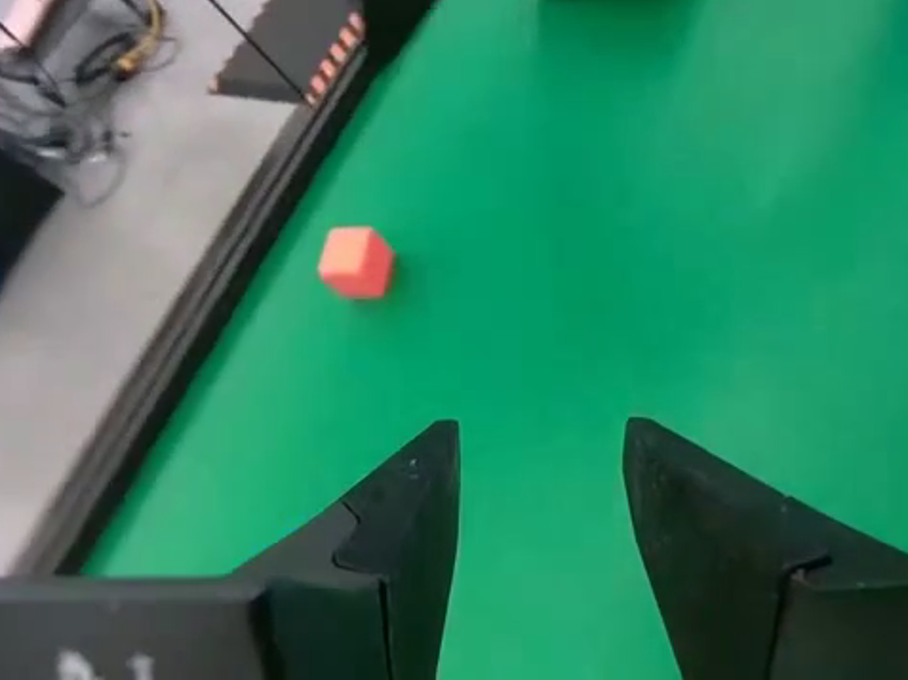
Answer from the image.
* **the orange-pink block at pixel (358, 254) real width:** 4.0 centimeters
* **distance camera to the orange-pink block at pixel (358, 254):** 36.1 centimeters
